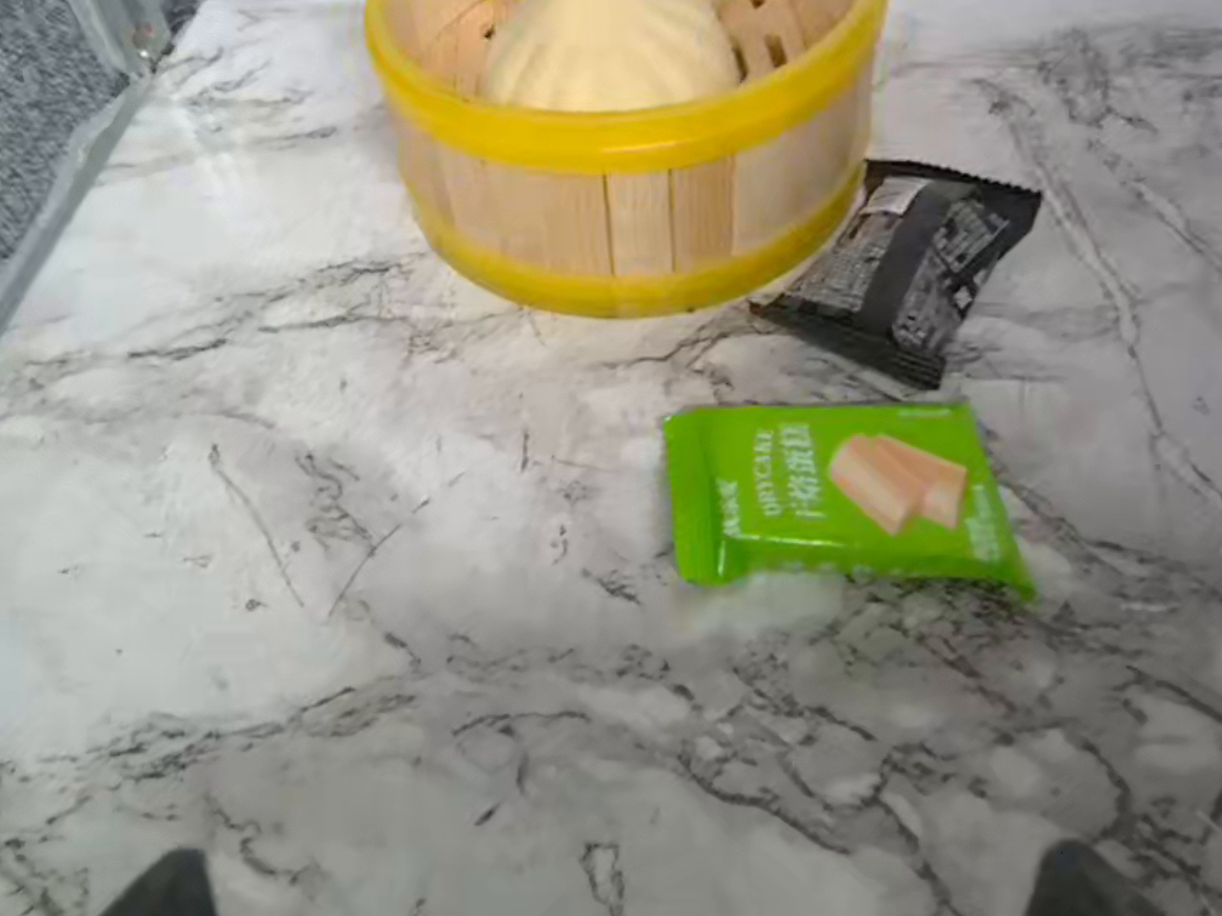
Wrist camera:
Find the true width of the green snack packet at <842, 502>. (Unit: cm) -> 4.1 cm.
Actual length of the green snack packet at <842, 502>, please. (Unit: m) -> 0.076 m.
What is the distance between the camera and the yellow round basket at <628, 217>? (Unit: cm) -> 25.9 cm.
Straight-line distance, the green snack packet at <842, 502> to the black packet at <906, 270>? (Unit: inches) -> 2.7 in.
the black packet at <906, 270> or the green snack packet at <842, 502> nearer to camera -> The green snack packet.
